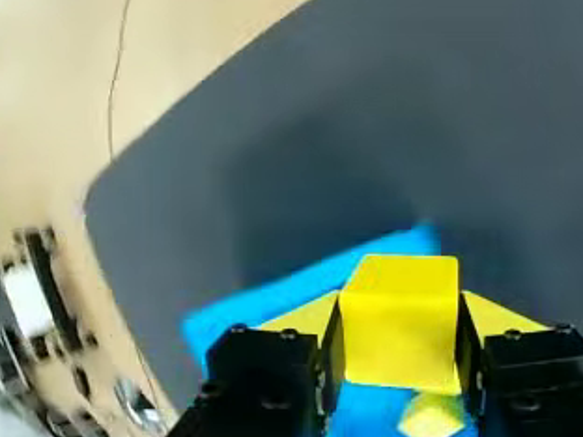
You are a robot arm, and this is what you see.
**Please verify whether the lens is less than 11in from the yellow cube seen at [402, 305].**
Yes

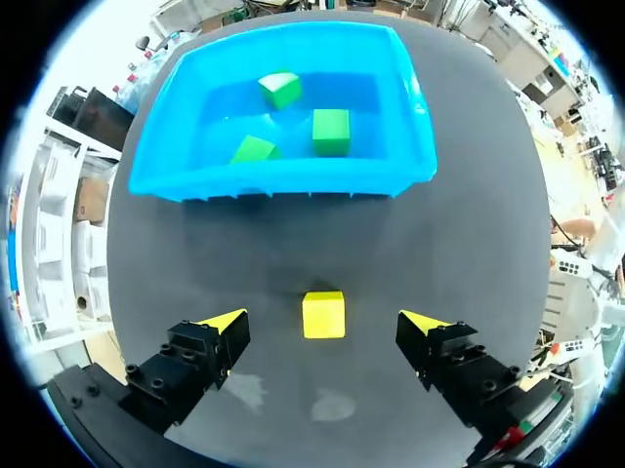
**Please verify whether the lens is less than 10in from the loose yellow cube seen at [322, 314].**
Yes

